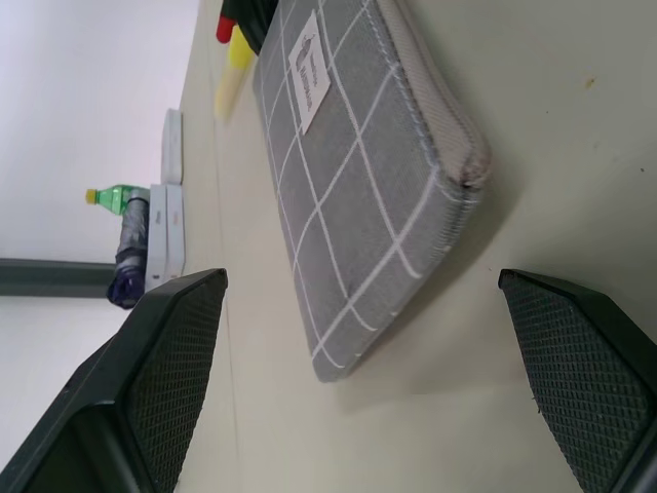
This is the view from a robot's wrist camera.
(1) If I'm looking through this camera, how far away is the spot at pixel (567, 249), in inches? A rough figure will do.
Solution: Approximately 4 inches.
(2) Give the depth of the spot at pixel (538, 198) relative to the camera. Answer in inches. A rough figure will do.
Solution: Approximately 4 inches.
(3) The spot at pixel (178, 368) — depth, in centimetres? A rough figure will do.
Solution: Approximately 7 centimetres.
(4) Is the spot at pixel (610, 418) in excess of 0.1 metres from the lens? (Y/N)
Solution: N.
